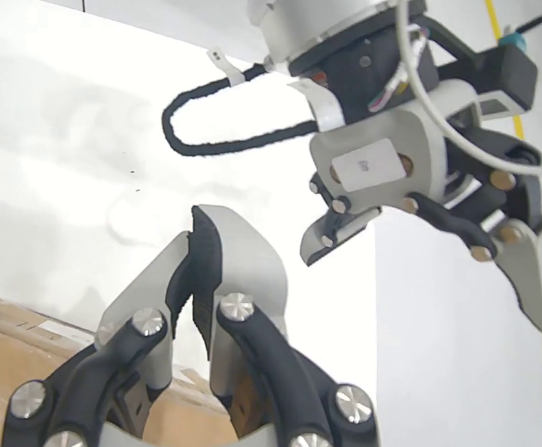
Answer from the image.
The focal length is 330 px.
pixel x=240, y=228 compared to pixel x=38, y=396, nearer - Pixel x=38, y=396
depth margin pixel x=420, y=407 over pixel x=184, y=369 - 38.3 inches
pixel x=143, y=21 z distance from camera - 41.6 inches
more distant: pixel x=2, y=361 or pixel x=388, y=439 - Pixel x=388, y=439
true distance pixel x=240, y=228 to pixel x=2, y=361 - 5.7 inches
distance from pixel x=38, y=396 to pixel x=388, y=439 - 56.0 inches
